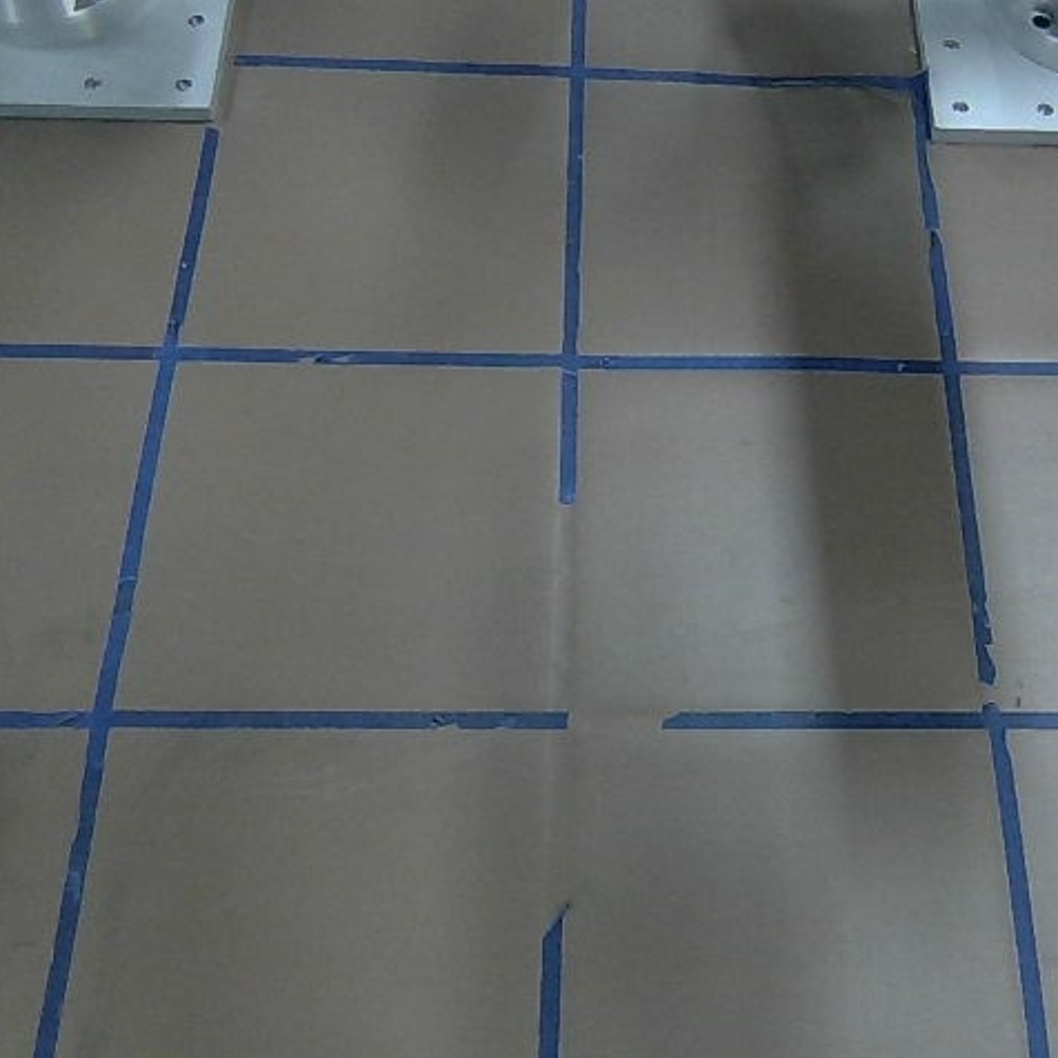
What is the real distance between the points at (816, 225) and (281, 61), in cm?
39.6
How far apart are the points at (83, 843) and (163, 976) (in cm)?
8.4
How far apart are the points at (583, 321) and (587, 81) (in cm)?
20.6
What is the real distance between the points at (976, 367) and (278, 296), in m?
0.446
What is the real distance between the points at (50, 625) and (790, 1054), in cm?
46.6
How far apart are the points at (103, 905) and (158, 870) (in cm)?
3.3
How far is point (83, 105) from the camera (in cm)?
104.4
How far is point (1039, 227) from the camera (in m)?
1.041
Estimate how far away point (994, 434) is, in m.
0.957
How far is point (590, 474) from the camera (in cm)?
93.2
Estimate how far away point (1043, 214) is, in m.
1.044
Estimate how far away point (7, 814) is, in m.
0.813
